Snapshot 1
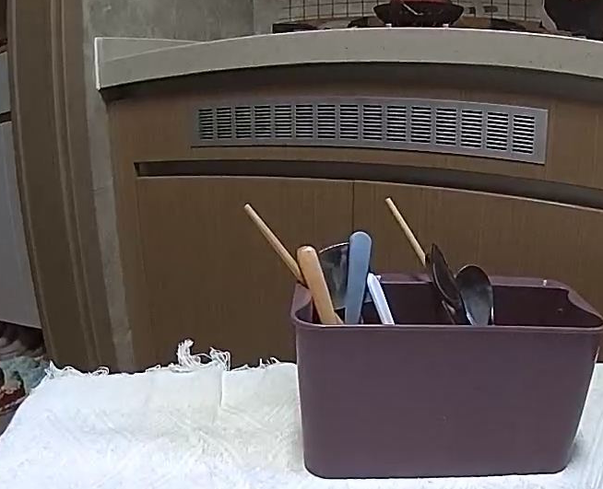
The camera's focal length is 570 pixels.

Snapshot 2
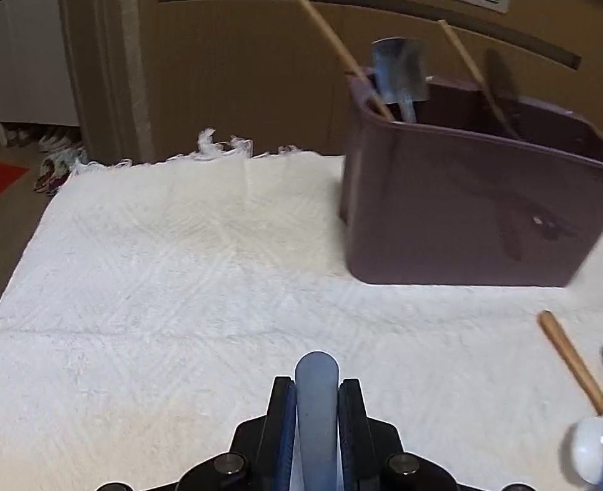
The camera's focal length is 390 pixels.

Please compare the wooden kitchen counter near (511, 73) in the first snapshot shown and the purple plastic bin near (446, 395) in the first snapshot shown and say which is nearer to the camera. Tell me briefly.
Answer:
The purple plastic bin.
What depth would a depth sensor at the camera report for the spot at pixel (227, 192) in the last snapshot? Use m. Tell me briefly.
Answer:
0.292 metres, roughly.
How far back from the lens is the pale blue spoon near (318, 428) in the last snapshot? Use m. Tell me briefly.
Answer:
It's about 0.112 metres away.
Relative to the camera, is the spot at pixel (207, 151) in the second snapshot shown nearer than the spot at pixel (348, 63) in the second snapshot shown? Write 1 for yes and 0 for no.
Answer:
0
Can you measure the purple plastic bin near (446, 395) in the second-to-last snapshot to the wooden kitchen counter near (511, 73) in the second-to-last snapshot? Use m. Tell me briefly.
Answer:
My estimate is 0.595 metres.
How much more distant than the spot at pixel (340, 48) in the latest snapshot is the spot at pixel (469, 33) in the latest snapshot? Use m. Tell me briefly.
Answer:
Close to 0.362 metres.
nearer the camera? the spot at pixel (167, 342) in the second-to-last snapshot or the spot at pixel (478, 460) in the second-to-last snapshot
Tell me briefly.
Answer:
The spot at pixel (478, 460) in the second-to-last snapshot, by the look of it.
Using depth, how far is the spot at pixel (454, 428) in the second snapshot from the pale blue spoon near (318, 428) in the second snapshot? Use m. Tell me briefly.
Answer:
Straight line: 0.090 metres.
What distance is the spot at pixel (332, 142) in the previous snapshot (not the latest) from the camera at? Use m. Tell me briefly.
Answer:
About 0.899 metres.
